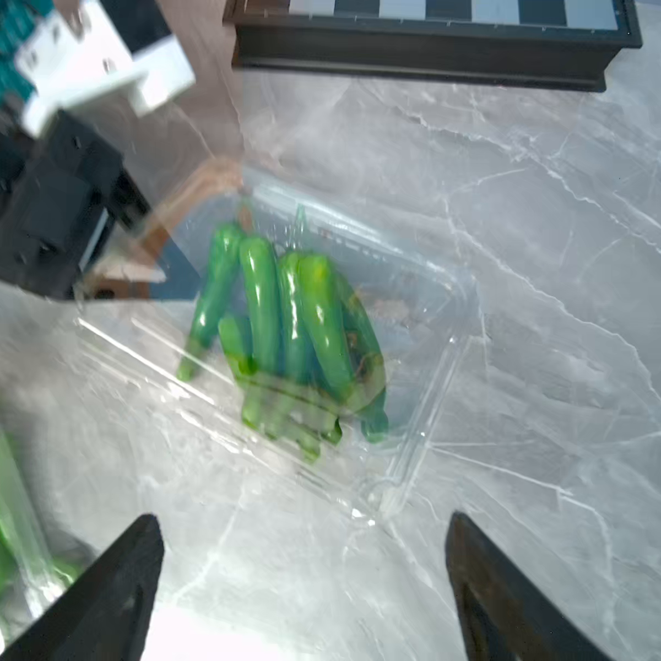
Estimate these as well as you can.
Input: In the camera image, if the gripper moves a little to the left, is it moving toward or away from the pepper @ (222,267)?
Output: toward
Input: If the image were mistakenly rotated 180 degrees, which side of centre would the pepper @ (222,267) land on, right or left?
Output: right
